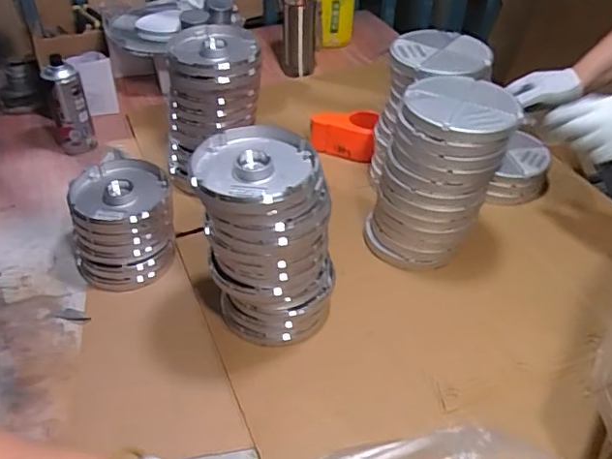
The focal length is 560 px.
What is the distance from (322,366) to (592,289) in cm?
37.0

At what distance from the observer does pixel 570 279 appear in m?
0.76

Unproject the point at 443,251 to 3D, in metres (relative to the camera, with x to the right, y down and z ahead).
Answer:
(0.182, 0.029, 0.762)

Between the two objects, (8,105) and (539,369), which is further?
(8,105)

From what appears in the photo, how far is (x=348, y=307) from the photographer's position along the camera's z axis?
745mm

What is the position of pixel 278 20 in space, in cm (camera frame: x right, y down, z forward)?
(-6.9, -51.4, 138.2)

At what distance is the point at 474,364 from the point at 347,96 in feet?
2.05

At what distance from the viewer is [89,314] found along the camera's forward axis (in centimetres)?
71.1

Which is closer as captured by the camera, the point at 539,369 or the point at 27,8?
the point at 539,369

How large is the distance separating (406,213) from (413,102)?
141 mm

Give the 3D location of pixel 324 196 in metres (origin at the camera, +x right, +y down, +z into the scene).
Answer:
(0.020, -0.037, 0.617)

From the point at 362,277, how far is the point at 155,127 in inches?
19.58

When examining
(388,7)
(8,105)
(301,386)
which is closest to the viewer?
(301,386)

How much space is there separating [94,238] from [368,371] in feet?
1.26

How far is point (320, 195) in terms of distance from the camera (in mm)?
605

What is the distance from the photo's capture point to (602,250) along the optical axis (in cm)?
81.3

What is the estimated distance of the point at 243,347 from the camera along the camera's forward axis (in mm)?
681

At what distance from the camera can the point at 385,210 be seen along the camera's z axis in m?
0.76

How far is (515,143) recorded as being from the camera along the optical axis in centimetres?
91.1

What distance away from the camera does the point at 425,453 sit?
392 mm

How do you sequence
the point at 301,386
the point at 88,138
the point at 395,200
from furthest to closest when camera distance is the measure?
the point at 88,138, the point at 395,200, the point at 301,386

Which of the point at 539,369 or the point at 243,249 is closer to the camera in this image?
the point at 243,249

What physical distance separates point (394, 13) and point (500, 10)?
1.076 ft
